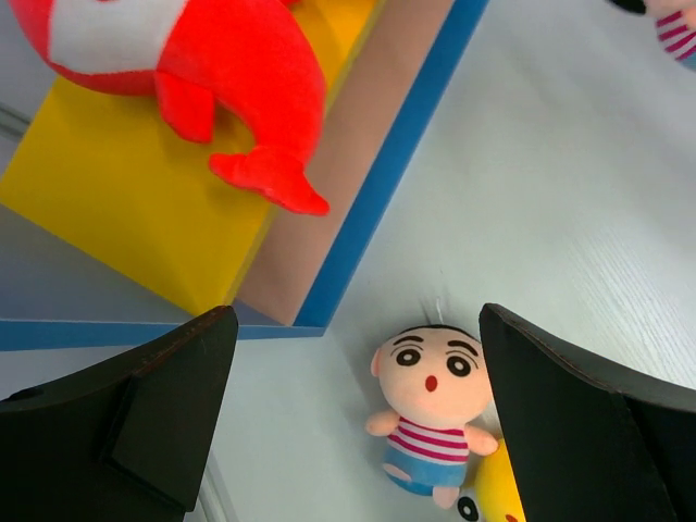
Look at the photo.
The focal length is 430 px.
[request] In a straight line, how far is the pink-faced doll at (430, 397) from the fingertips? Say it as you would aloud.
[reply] Two hundred seventy-six millimetres
